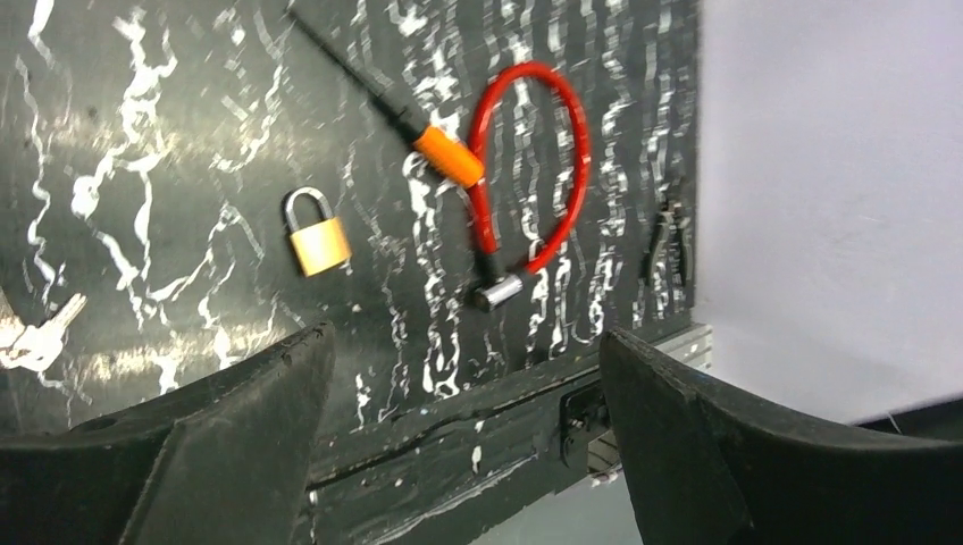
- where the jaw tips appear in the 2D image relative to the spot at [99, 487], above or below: above
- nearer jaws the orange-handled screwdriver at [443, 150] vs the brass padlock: brass padlock
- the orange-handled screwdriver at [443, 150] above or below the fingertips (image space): above
